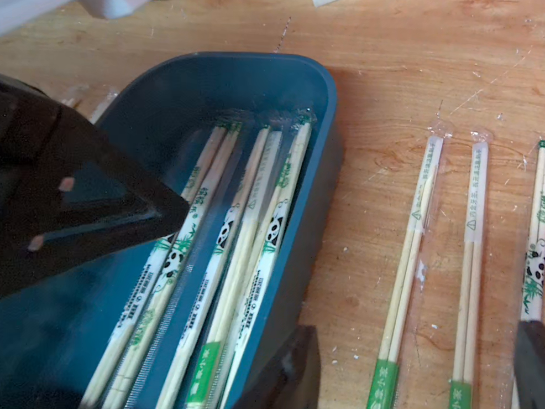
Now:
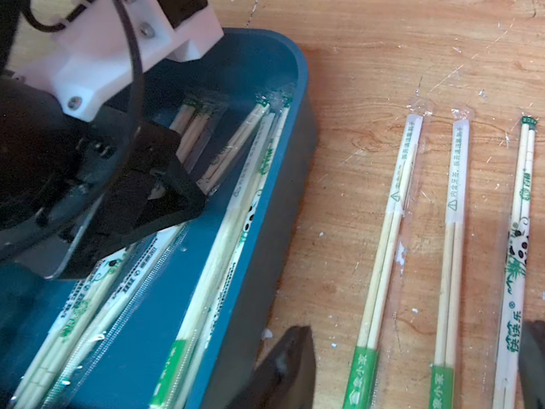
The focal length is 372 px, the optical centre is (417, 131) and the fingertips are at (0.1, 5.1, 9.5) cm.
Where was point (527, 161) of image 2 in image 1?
[544, 184]
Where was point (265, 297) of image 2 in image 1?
[292, 307]
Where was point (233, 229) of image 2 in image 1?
[254, 239]
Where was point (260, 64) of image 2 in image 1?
[289, 85]
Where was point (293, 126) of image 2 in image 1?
[323, 145]
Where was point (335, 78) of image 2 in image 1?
[359, 100]
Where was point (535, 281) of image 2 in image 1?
out of view
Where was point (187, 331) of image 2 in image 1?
[218, 334]
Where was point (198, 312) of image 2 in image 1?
[227, 316]
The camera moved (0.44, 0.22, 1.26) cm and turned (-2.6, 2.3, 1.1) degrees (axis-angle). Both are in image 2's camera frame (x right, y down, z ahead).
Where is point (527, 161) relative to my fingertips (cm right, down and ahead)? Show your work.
In image 1: (544, 184)
Lens distortion: small
Without the rotation = (544, 184) rotated by (2.6, -2.3, -1.1) degrees = (528, 164)
Disparity in y = 164 - 161 = 3 px, too small to triangulate
Depth ~ 25.5 cm
Right of the camera ~ 7.5 cm
Down from the camera ~ 1.9 cm
From the fingertips = (right, down, depth) - fingertips = (7.5, 1.9, 25.5) - (0.1, 5.1, 9.5) = (7.4, -3.2, 16.0) cm
Between the fingers? no
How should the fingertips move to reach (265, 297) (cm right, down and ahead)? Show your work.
In image 1: (292, 307)
Lens distortion: small
Without the rotation = (292, 307) rotated by (2.6, -2.3, -1.1) degrees = (281, 292)
Disparity in x = 281 - 265 = 16 px
Pixels from centre = 281 - 417 = -136 px
Depth = (focal length * move right - pixels from centre * move ahead) / disparity = (372 * 0.44 - (-136) * 1.26) / 16 = (163.68 - (-171.36)) / 16 = 335.04 / 16 = 20.9 cm
Right of the camera ~ -8.6 cm
Down from the camera ~ 8.7 cm
From the fingertips = (right, down, depth) - fingertips = (-8.6, 8.7, 20.9) - (0.1, 5.1, 9.5) = (-8.7, 3.6, 11.4) cm
Between the fingers? no
